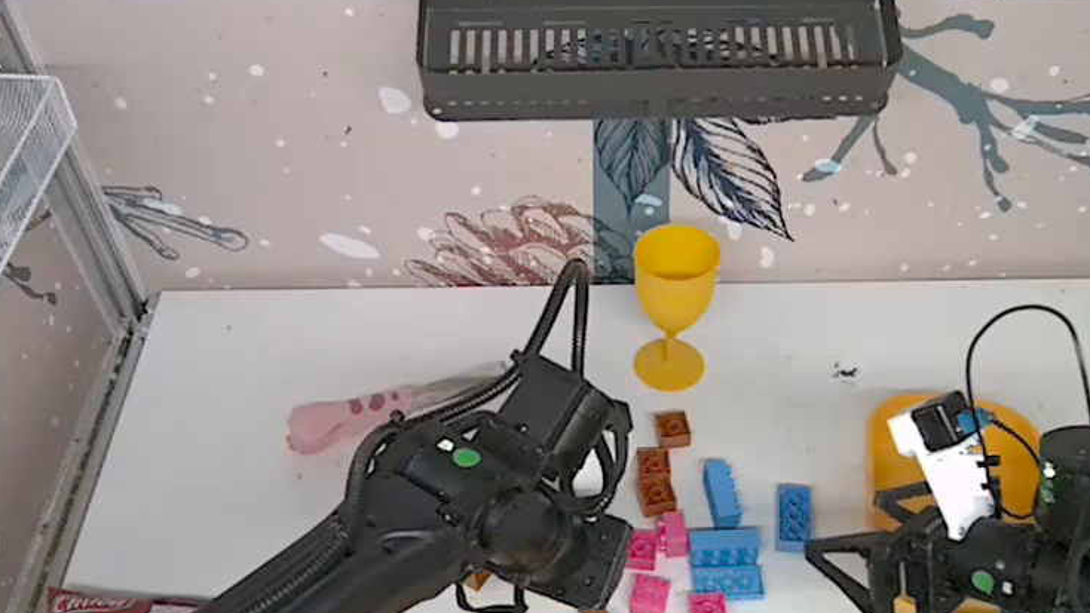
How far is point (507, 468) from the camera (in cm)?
60.7
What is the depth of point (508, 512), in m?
0.599
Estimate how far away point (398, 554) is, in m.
0.547
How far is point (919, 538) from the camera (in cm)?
71.3
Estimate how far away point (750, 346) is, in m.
1.204
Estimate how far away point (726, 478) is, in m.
1.062
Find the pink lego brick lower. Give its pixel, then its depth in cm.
(649, 595), 97.6 cm
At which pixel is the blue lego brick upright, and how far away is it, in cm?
(723, 489), 105.6 cm
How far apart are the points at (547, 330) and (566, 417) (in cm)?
6.3
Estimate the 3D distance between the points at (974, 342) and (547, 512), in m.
0.290
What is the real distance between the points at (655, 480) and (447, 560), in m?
0.518
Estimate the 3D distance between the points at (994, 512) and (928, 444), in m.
0.084
